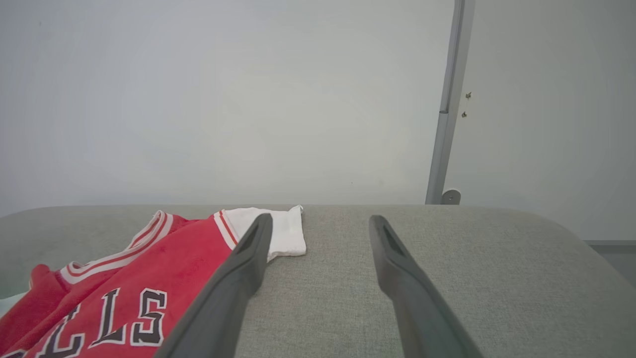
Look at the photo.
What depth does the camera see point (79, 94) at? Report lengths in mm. 480
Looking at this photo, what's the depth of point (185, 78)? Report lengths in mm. 453
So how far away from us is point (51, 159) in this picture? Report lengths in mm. 558
